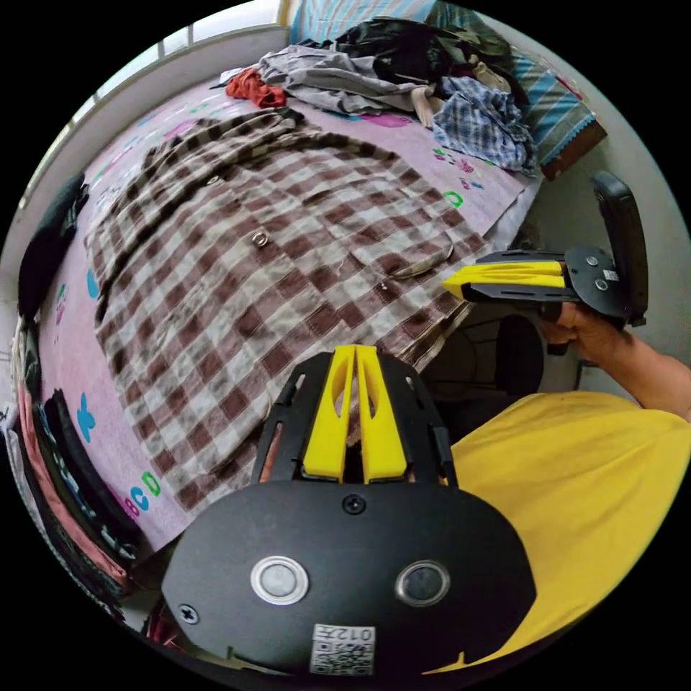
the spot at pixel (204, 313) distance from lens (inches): 9.6
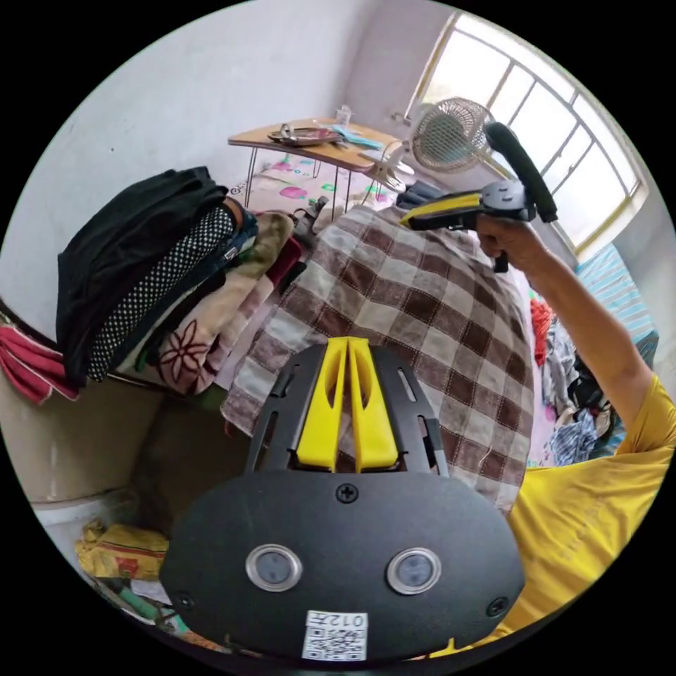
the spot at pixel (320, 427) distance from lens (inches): 2.8
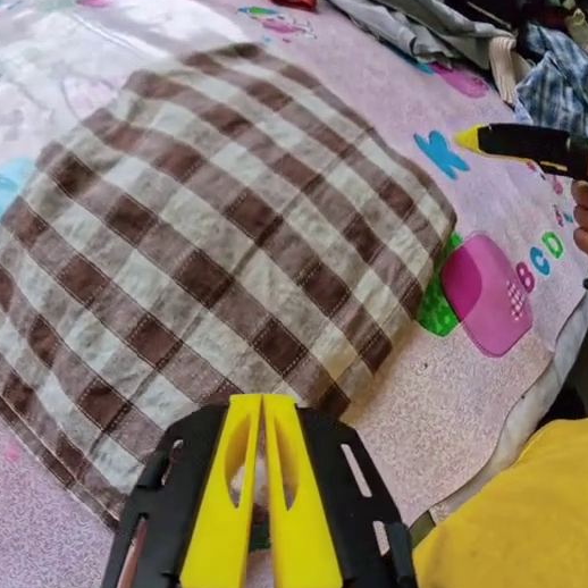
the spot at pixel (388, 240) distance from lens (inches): 11.8
